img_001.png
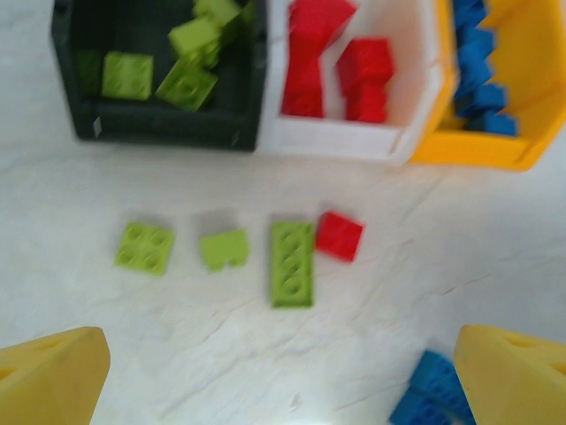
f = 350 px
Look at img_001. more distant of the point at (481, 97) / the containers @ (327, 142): The point at (481, 97).
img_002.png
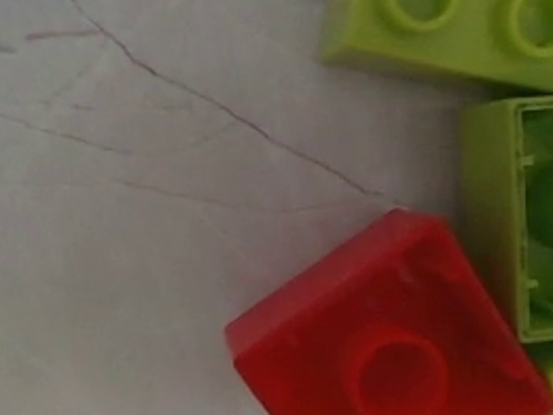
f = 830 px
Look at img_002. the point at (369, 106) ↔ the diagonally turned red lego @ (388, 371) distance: 1.6 inches.
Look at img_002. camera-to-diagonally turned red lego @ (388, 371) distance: 4.2 inches.
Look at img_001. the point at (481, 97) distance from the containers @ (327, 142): 6.1 inches.
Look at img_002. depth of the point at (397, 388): 4.2 inches.
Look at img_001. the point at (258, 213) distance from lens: 10.7 inches.
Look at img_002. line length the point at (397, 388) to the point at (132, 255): 1.7 inches.
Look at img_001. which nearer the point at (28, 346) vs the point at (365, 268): The point at (28, 346).
